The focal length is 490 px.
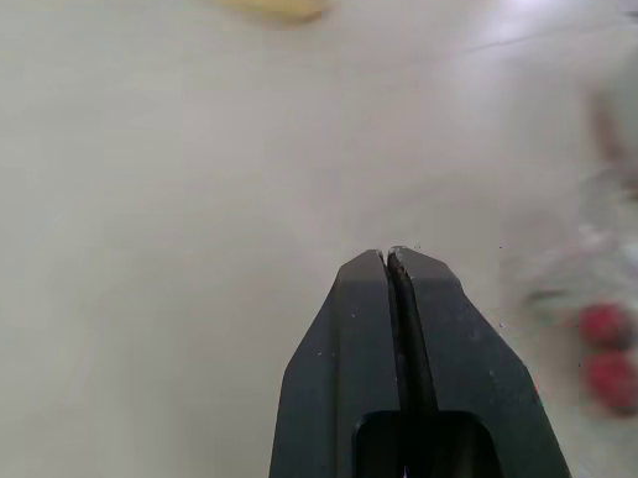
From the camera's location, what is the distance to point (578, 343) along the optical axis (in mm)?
239

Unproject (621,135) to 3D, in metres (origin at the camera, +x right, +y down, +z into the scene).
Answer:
(0.240, -0.082, 0.369)

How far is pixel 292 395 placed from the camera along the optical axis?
0.064 meters

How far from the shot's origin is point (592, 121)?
390mm

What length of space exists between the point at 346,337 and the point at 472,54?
1.261 feet

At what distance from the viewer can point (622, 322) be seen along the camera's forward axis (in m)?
0.246

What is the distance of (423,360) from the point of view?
0.208ft

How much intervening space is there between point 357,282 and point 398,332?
1.1cm

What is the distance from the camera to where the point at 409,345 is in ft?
0.220

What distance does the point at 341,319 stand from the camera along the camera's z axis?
70 millimetres

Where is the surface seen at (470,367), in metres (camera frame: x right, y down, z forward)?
(0.020, 0.017, 0.062)

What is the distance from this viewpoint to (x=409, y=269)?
0.258 feet

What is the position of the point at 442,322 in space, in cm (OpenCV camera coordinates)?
(1.7, 1.2, 6.8)

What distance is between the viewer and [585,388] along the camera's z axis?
22.5 centimetres

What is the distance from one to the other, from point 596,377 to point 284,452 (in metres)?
0.220
